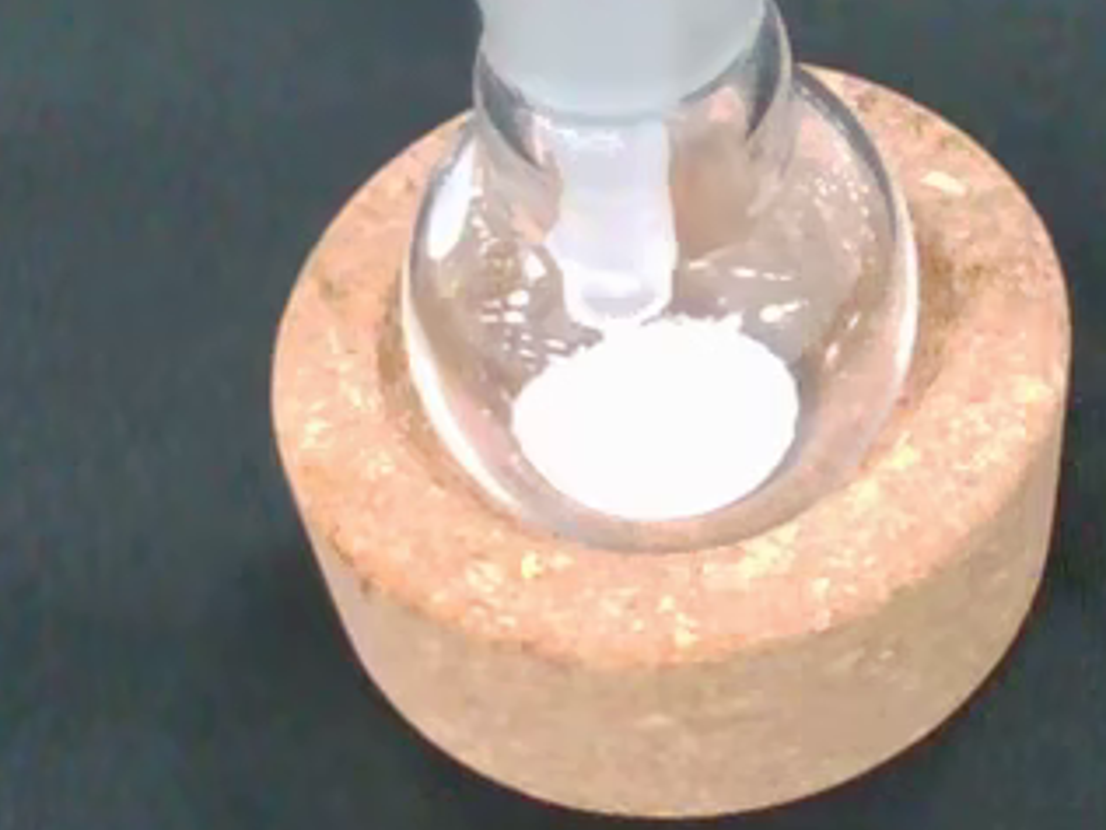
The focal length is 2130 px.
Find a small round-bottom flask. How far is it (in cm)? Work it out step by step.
Location: (666, 257)
Edges: (435, 171), (883, 171)
Apparent size = 883 − 435 = 448 px
Real size ≈ 4.2 cm
Depth = focal length × real size / apparent size = 2130 × 4.2 / 448 = 20.0 cm
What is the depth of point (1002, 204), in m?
0.209
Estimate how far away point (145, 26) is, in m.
0.285
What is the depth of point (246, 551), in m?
0.234
